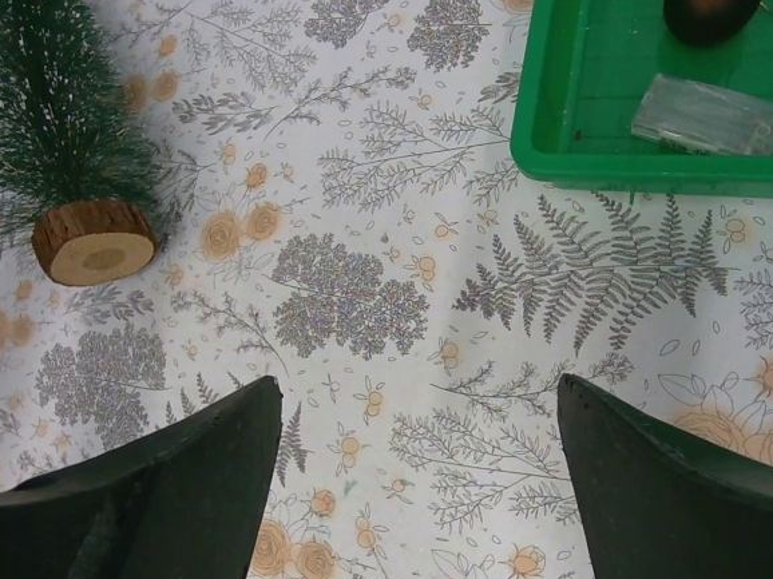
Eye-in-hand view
Question: Checking alignment with the green tray @ column 597, row 50: does the arm go left or right?
Answer: right

Question: How far does the arm still need to advance before the fingertips are even with the green tray @ column 597, row 50?
Answer: 260 millimetres

